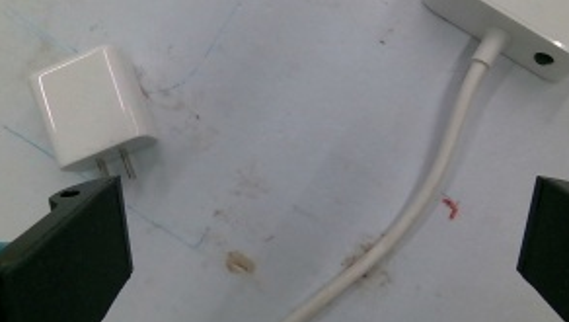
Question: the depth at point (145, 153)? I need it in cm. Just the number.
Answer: 22.6

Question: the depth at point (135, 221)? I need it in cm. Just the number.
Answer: 22.3

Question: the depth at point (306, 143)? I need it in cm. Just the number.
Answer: 22.2

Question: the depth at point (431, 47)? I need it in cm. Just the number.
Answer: 22.4

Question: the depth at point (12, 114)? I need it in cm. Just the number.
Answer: 23.2

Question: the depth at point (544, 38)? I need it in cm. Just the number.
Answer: 19.2

